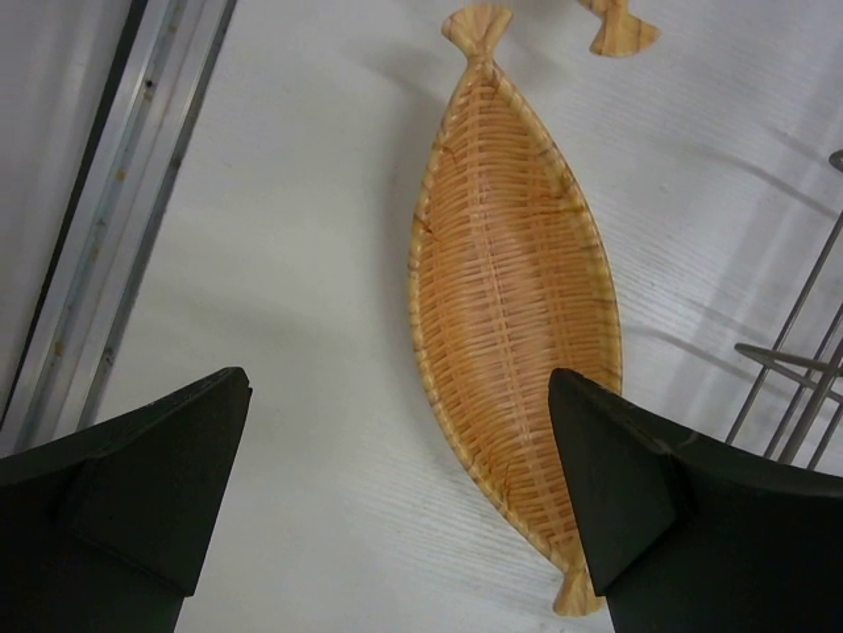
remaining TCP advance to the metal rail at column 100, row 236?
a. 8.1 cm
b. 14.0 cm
b
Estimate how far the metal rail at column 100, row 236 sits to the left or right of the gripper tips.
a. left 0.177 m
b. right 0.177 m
a
